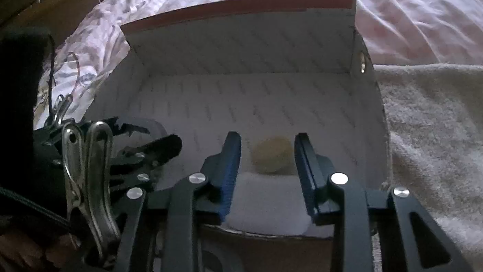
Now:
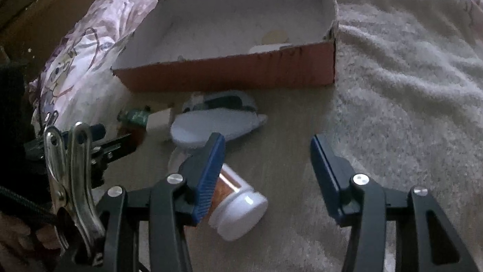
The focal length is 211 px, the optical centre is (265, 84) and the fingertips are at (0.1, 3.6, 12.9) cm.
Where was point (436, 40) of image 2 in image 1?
out of view
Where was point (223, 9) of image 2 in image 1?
[213, 70]
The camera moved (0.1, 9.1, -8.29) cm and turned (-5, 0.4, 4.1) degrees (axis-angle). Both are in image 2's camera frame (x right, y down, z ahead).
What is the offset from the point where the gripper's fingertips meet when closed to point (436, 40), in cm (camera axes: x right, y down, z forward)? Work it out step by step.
Same point in image 1: out of view, so can't triangulate
Depth by eye: about 19.8 cm
Right of the camera: about 21.8 cm
Down from the camera: about -5.6 cm
From the fingertips = (right, down, depth) - fingertips = (21.8, -5.6, 19.8) - (0.1, 3.6, 12.9) = (21.7, -9.2, 6.9) cm
Between the fingers? no
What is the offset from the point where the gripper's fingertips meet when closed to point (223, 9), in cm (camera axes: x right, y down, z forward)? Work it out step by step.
Same point in image 1: (213, 70)
Lens distortion: too large to triangulate
Depth by eye: about 32.9 cm
Right of the camera: about -6.9 cm
Down from the camera: about -12.4 cm
From the fingertips = (right, down, depth) - fingertips = (-6.9, -12.4, 32.9) - (0.1, 3.6, 12.9) = (-7.0, -16.0, 20.0) cm
Between the fingers? no
